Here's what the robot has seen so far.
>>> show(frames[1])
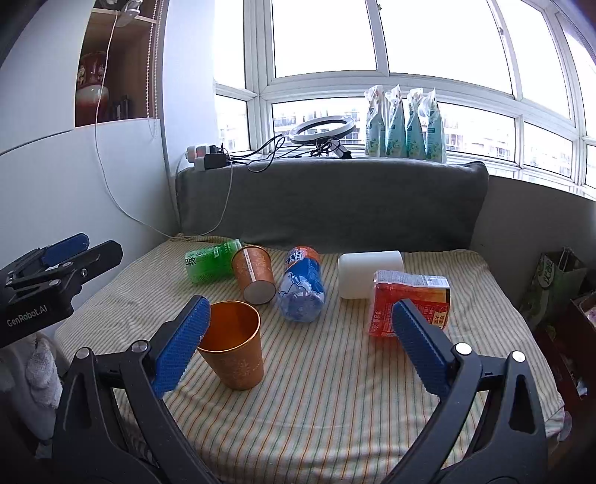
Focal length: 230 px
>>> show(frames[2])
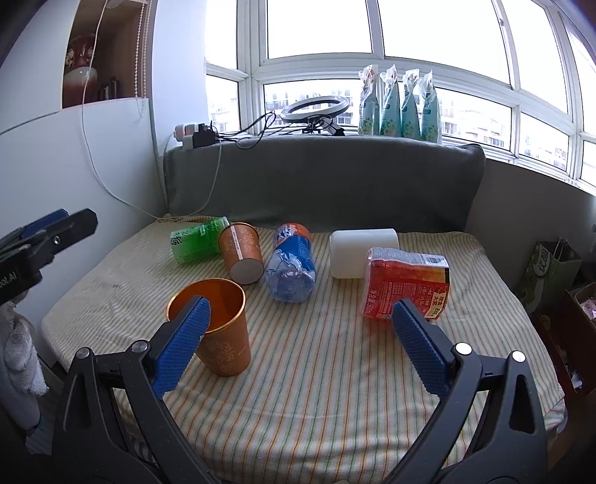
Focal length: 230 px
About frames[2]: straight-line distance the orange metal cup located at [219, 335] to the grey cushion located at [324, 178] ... 41.8 cm
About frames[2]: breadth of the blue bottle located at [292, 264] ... 6.3 cm
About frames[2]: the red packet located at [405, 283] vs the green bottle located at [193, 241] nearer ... The red packet
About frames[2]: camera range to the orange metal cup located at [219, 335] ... 16.7 cm
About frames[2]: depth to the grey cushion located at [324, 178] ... 50.6 cm
